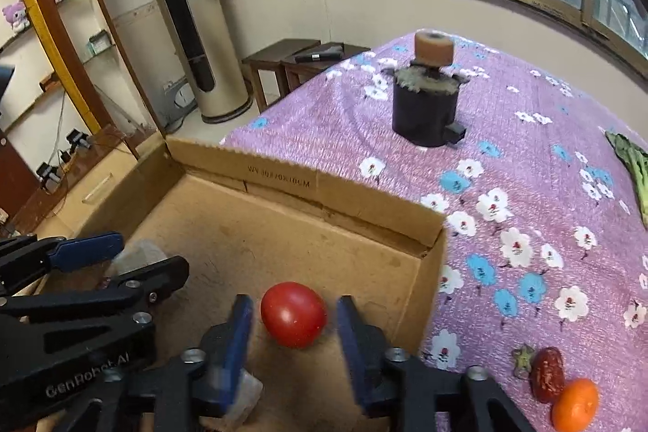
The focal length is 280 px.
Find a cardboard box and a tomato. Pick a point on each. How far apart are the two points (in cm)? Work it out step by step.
Cardboard box: at (284, 186), depth ~ 16.9 cm
Tomato: at (293, 314), depth ~ 11.8 cm
Offset across the image ~ 6.3 cm
Depth offset = 16.9 - 11.8 = 5.1 cm
Total distance = sqrt(offset across the image**2 + depth offset**2) = sqrt(6.3**2 + 5.1**2) = 8.1 cm
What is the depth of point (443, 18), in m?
0.75
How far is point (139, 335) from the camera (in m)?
0.08
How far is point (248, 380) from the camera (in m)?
0.10
